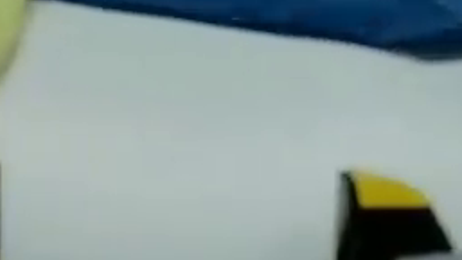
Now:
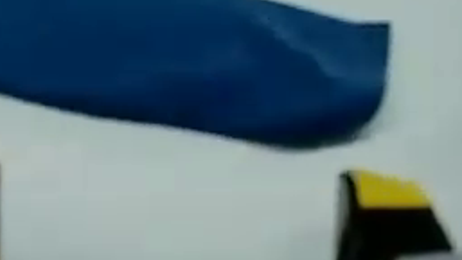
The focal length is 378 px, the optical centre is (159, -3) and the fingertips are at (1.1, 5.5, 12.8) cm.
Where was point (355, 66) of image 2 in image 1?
[459, 5]
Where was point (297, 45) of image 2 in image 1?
out of view
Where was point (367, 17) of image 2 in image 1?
out of view
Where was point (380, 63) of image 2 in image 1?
out of view
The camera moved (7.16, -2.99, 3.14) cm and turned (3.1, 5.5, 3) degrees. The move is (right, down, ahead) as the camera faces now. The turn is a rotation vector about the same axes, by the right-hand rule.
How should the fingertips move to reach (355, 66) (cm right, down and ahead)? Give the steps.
Match in image 1: (459, 5)
Lens distortion: too large to triangulate
Depth by eye ≈ 16.9 cm
Right of the camera ≈ 9.8 cm
Down from the camera ≈ 3.5 cm
From the fingertips = (right, down, depth) − fingertips = (9.8, 3.5, 16.9) − (1.1, 5.5, 12.8) = (8.7, -2.0, 4.1) cm
Between the fingers? no
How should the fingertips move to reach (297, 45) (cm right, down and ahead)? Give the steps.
Match in image 1: out of view, so can't triangulate
Depth by eye ≈ 18.8 cm
Right of the camera ≈ 7.2 cm
Down from the camera ≈ 2.5 cm
From the fingertips = (right, down, depth) − fingertips = (7.2, 2.5, 18.8) − (1.1, 5.5, 12.8) = (6.1, -3.0, 6.0) cm
Between the fingers? no
